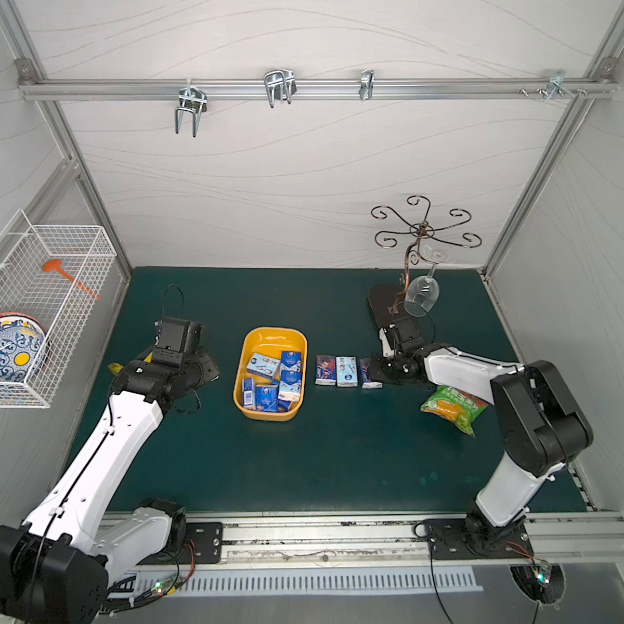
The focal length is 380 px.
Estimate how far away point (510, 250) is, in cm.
117.7
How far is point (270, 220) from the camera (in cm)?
112.8
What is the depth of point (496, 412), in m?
0.524
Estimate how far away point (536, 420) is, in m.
0.494
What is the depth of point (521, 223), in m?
1.100
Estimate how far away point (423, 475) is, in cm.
83.9
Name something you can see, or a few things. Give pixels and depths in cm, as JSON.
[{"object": "blue Tempo tissue pack", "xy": [265, 397], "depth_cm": 90.1}, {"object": "black metal glass stand", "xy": [387, 307], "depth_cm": 111.9}, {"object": "clear wine glass", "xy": [421, 296], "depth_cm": 90.3}]
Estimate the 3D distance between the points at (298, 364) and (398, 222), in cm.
43.1
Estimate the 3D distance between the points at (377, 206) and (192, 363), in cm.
56.5
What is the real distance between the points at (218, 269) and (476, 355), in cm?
82.3
